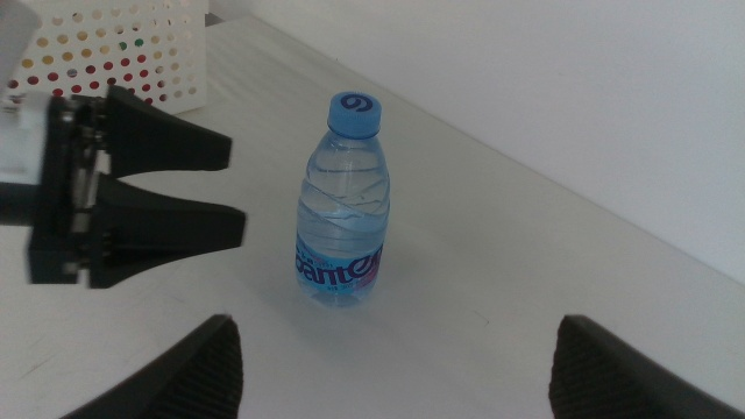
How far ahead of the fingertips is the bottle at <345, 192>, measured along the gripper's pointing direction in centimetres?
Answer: Roughly 21.5 centimeters
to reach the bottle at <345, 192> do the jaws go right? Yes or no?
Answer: No
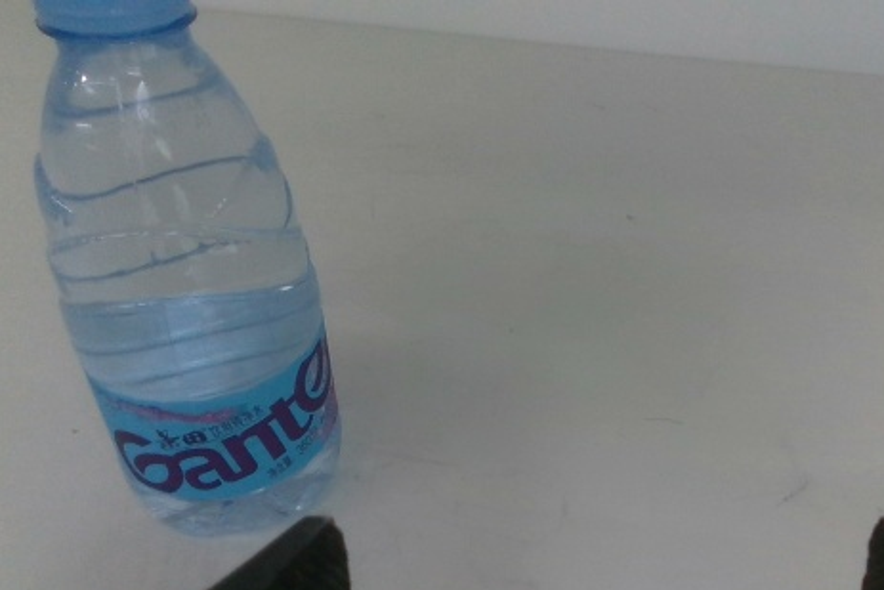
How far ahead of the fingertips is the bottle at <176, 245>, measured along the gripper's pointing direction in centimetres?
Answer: Roughly 9.8 centimeters
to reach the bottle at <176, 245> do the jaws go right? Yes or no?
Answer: No
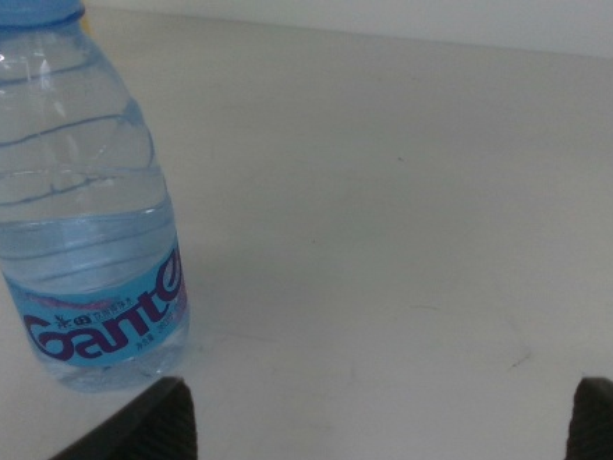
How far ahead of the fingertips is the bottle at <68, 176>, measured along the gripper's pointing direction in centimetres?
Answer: Roughly 9.8 centimeters
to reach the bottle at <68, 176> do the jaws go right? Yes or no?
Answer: No
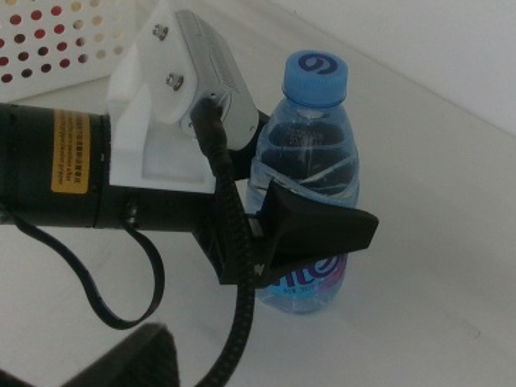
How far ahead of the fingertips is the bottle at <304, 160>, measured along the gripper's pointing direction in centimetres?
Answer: Roughly 20.7 centimeters
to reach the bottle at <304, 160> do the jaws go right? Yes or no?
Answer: No
